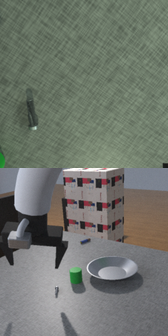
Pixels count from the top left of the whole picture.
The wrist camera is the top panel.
Would the bolt remain out ahead of the end effector after it moves 3 cm forward?
yes
In the camera's picture, would you move the gripper up or down to point at the bolt? Use a full sentence.
In the wrist camera frame, the gripper points at the bolt by going up.
In which lateral direction, left or right, does the bolt sit relative to the gripper? Use a full sentence.
The bolt lies to the gripper's left.
